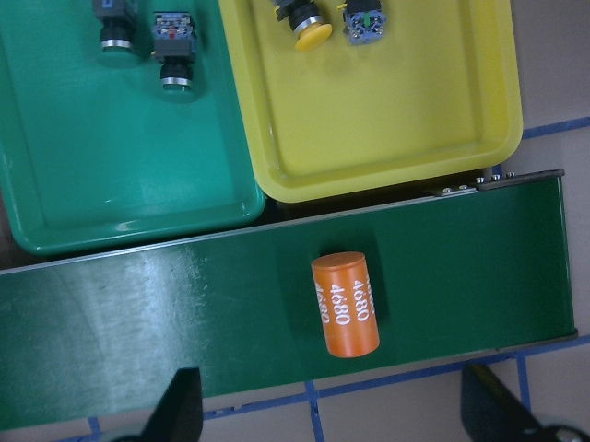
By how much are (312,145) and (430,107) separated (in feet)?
0.411

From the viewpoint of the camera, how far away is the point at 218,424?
0.483m

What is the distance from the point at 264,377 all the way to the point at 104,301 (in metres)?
0.160

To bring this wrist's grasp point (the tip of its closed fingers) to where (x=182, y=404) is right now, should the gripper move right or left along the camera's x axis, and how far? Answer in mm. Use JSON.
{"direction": "left", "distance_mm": 44}

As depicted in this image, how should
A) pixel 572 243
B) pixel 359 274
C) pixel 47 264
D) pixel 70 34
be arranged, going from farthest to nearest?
pixel 572 243 → pixel 70 34 → pixel 47 264 → pixel 359 274

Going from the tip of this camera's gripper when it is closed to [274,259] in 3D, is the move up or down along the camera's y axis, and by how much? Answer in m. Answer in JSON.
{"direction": "up", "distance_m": 0.024}

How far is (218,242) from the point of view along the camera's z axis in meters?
0.379

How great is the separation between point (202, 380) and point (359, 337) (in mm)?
152

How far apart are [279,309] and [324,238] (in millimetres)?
76

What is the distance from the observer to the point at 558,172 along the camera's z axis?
0.375m

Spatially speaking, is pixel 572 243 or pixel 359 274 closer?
pixel 359 274

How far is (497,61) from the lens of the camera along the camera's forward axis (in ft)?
1.336

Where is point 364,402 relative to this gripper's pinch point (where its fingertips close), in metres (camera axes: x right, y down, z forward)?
(0.064, 0.148, 0.323)

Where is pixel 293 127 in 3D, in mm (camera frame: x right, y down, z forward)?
(-3, -94, 430)

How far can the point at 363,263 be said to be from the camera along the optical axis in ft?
1.181

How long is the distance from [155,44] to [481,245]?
344mm

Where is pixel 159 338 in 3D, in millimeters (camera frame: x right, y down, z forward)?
(-124, 107, 389)

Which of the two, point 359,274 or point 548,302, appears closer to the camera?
point 359,274

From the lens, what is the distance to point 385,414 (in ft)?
1.595

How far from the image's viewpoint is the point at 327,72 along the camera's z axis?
0.422m

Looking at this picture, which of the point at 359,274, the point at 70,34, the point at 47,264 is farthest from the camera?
the point at 70,34

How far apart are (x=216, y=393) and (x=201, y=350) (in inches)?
1.74

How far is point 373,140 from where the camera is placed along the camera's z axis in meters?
0.435

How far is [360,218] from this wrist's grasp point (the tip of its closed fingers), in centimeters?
23.1

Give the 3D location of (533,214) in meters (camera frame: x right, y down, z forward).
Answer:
(0.210, -0.006, 0.380)

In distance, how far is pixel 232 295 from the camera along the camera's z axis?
0.386 metres
